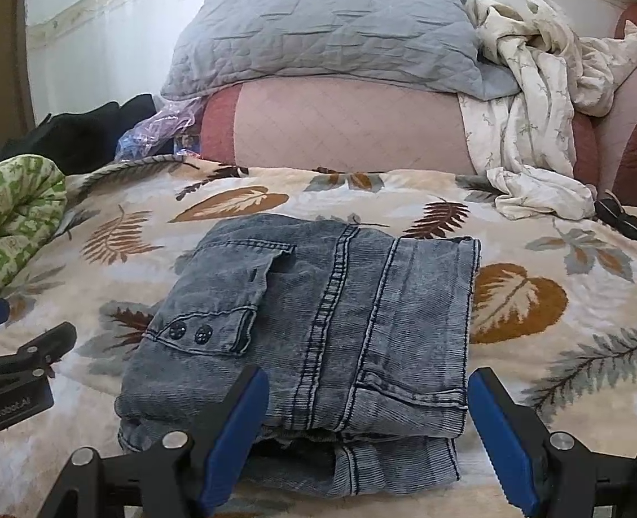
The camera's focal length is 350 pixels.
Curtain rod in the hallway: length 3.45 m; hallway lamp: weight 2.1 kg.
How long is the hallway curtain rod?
3.45 m
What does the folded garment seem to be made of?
Denim
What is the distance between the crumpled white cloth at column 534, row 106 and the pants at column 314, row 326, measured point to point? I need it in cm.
Approximately 52.8 cm.
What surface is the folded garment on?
A leaf-patterned bedsheet
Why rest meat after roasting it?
Resting lets the juices settle back through the meat, so less is lost when it is cut.
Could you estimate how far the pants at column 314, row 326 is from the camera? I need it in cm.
Approximately 22.1 cm.
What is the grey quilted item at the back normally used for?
Resting the head on
